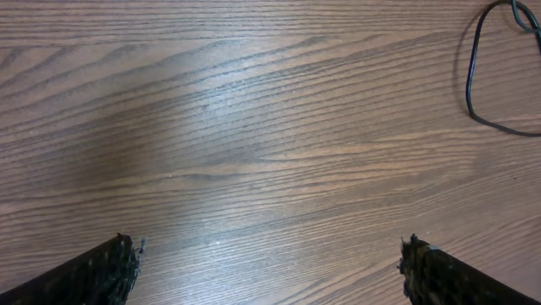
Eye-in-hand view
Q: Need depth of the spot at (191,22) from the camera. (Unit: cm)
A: That's 25.9 cm.
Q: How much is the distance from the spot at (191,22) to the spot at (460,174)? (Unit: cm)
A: Approximately 38.8 cm.
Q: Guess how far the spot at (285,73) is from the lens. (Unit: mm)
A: It's about 291 mm away.
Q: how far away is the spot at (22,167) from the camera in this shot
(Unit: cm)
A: It's about 23.9 cm away.
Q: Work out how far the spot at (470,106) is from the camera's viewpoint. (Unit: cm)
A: I'd estimate 36.3 cm.
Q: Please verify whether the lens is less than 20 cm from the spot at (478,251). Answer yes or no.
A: no
